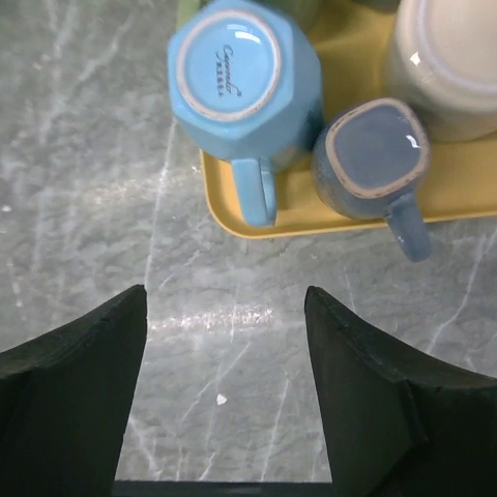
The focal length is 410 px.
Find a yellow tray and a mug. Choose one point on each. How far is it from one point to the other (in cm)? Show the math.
Yellow tray: pixel (495, 175), depth ≈ 25.5 cm
Mug: pixel (244, 69), depth ≈ 17.7 cm
Offset across the image ≈ 16.3 cm
Depth offset = 25.5 - 17.7 = 7.8 cm
Total distance = sqrt(offset across the image^2 + depth offset^2) = sqrt(16.3^2 + 7.8^2) = 18.1 cm
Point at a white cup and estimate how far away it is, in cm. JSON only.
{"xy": [472, 62], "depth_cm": 17.5}
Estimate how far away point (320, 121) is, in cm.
23.4
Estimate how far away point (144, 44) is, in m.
0.300
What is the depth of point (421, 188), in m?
0.266
